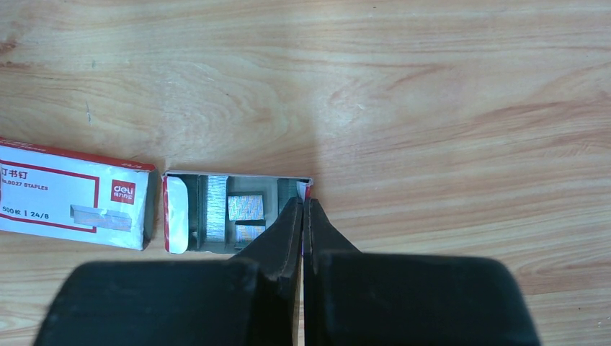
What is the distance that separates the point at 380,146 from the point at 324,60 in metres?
0.048

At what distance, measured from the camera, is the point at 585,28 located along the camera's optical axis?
0.456ft

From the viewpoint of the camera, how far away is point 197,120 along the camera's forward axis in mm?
139

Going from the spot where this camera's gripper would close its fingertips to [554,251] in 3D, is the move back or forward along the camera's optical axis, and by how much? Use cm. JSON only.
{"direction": "forward", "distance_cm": 2.2}

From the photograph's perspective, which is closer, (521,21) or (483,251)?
(521,21)

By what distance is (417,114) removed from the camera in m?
0.145

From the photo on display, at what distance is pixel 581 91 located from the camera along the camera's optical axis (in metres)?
0.147

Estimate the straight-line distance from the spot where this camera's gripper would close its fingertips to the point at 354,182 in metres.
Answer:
0.034

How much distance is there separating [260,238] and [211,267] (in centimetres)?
6.2

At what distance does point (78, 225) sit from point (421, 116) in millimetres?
165

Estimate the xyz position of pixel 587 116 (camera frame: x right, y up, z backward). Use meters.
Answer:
(0.140, 0.027, -0.151)

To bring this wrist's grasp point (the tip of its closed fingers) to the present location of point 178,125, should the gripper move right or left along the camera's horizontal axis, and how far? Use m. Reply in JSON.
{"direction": "left", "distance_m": 0.050}

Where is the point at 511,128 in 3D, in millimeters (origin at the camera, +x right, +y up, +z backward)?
(103, 21, -150)

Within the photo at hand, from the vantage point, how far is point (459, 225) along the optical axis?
0.162 metres

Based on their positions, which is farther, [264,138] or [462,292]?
[264,138]

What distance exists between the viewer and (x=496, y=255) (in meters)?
0.169

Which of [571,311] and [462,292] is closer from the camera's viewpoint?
[462,292]

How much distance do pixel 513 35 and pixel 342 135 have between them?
8.9cm

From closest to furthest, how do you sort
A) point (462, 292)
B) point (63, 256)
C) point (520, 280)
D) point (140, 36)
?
1. point (462, 292)
2. point (140, 36)
3. point (63, 256)
4. point (520, 280)

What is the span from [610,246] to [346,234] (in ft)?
0.495

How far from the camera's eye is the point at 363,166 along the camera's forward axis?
0.150 m

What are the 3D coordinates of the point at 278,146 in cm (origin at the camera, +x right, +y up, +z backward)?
(-1.1, 1.1, -14.5)

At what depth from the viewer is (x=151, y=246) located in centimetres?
15.5

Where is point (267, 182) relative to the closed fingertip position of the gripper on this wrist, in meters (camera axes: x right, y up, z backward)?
(-0.010, 0.013, 0.004)

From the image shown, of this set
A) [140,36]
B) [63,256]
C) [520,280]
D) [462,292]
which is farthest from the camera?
[520,280]

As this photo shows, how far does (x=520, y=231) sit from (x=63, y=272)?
9.47 inches

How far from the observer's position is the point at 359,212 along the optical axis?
15.6 cm
